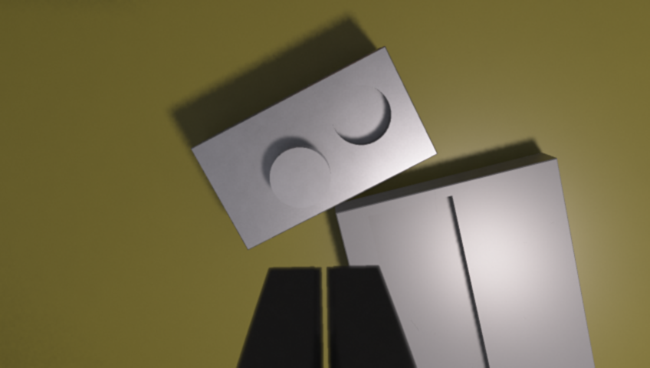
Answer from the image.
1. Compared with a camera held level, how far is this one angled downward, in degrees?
79
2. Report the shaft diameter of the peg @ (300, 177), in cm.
3
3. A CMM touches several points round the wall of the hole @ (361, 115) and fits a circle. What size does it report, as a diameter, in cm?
3
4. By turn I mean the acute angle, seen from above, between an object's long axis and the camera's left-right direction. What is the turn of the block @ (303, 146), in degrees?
27
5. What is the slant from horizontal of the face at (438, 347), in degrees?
0
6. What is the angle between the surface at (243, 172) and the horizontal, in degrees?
0
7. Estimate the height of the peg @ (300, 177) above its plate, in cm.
1
